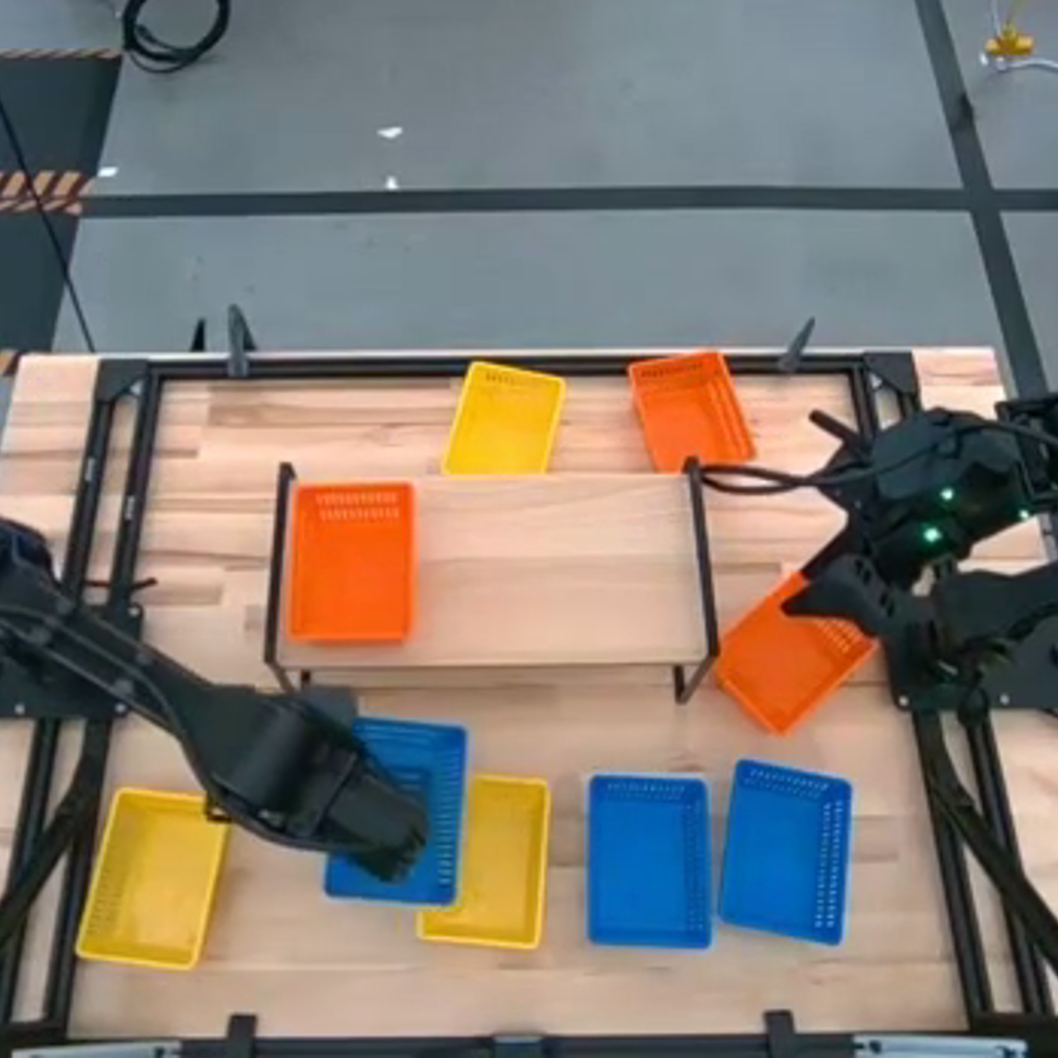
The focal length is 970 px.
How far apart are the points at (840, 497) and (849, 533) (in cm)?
10.5
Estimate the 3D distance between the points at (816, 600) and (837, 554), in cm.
6.6
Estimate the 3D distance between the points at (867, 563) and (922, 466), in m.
0.098
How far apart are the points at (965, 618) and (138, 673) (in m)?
0.725
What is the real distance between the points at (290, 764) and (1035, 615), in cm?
68.9
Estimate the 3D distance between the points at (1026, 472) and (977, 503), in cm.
3.5
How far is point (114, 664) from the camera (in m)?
0.611
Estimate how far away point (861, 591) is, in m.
0.675
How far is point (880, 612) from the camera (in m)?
0.676
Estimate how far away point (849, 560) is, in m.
0.687
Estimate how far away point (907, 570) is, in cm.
72.2
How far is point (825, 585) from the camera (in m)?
0.684
